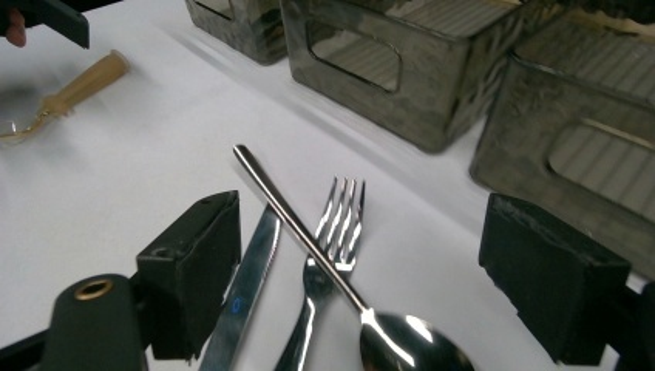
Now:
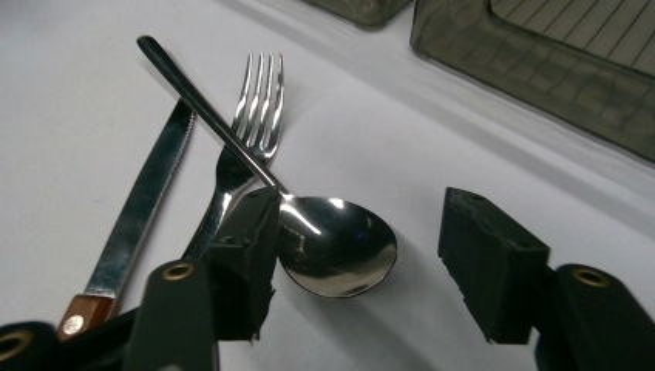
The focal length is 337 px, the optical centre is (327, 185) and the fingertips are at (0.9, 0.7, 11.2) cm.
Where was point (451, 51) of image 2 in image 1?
[506, 182]
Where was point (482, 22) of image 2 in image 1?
[538, 169]
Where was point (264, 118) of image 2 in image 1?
[345, 234]
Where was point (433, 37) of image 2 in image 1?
[490, 168]
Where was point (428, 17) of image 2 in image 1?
[486, 152]
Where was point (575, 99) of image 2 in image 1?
[624, 242]
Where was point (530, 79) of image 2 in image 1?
[579, 217]
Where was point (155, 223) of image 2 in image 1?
[250, 325]
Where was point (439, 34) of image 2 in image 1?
[495, 166]
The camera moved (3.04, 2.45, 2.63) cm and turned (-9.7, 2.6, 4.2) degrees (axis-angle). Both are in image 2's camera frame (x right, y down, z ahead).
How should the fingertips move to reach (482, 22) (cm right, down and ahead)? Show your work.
Same point in image 1: (538, 169)
Lens distortion: small
With the camera's turn undone = (538, 169) rotated by (9.7, -2.6, -4.2) degrees = (519, 97)
Parallax in y = 97 - 22 = 75 px
Pixels from centre = 97 - 185 = -88 px
Depth = (focal length * move down - pixels from centre * move ahead) / parallax = (337 * 2.45 - (-88) * 2.63) / 75 = (825.65 - (-231.44)) / 75 = 1057.09 / 75 = 14.1 cm
Right of the camera = (x - centre x) * depth / focal length = (482 - 327) * 14.1 / 337 = 6.5 cm
Down from the camera = (y - centre y) * depth / focal length = (22 - 185) * 14.1 / 337 = -6.8 cm
From the fingertips = (right, down, depth) - fingertips = (6.5, -6.8, 14.1) - (0.9, 0.7, 11.2) = (5.6, -7.5, 2.9) cm
If I closed now, would that point be between the fingertips? no
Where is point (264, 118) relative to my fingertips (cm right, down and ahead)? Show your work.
Same point in image 1: (345, 234)
Lens distortion: small
With the camera's turn undone = (345, 234) rotated by (9.7, -2.6, -4.2) degrees = (331, 176)
Parallax in x = 331 - 264 = 67 px
Pixels from centre = 331 - 327 = 4 px
Depth = (focal length * move right - pixels from centre * move ahead) / parallax = (337 * 3.04 - 4 * 2.63) / 67 = (1024.48 - 10.52) / 67 = 1013.96 / 67 = 15.1 cm
Right of the camera = (x - centre x) * depth / focal length = (264 - 327) * 15.1 / 337 = -2.8 cm
Down from the camera = (y - centre y) * depth / focal length = (118 - 185) * 15.1 / 337 = -3.0 cm
From the fingertips = (right, down, depth) - fingertips = (-2.8, -3.0, 15.1) - (0.9, 0.7, 11.2) = (-3.7, -3.7, 3.9) cm
If I closed now, would that point be between the fingertips? no
